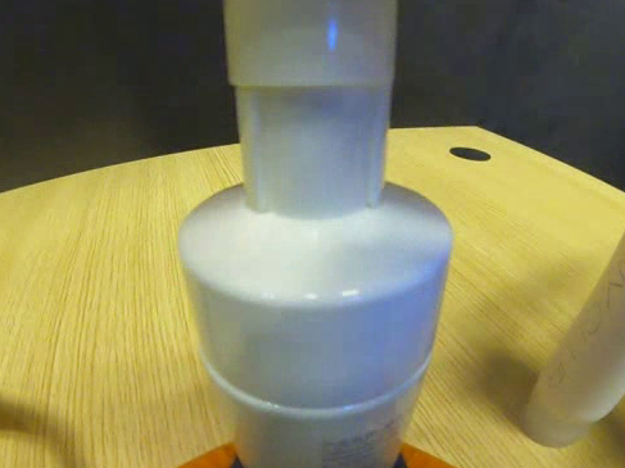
1. Estimate the extra distance from the camera to the point at (126, 114) compared with the white pump bottle at (316, 298). Give it in mm.
382mm
2. How much distance separates the camera from the point at (280, 251)? Give it in mm.
67mm
3. Of the two, the point at (193, 109) and the wooden table at (78, 231), which one is farther back?
the point at (193, 109)
4. depth from camera for the point at (326, 137)
Give it in mm.
65mm
5. Pick the farther one: the point at (562, 305) or the point at (134, 66).
the point at (134, 66)
6. Could you estimate how far the point at (104, 399) is from the camera? Give it in mm.
179mm
